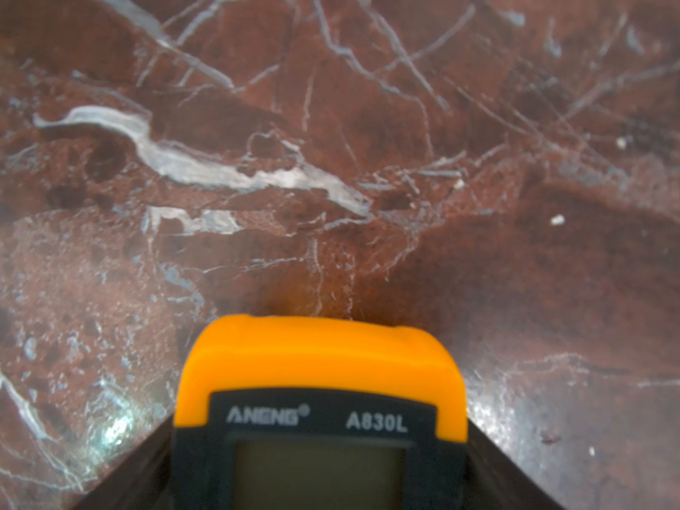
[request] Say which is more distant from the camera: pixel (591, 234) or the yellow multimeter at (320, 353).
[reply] pixel (591, 234)
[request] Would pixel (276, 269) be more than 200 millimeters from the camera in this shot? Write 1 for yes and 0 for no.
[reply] 0
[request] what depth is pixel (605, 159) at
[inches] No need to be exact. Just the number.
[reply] 4
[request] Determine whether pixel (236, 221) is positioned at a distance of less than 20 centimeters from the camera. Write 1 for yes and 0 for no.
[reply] 1
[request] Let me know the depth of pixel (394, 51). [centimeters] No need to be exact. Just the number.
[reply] 9
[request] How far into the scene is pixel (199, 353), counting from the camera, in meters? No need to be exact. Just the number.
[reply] 0.06
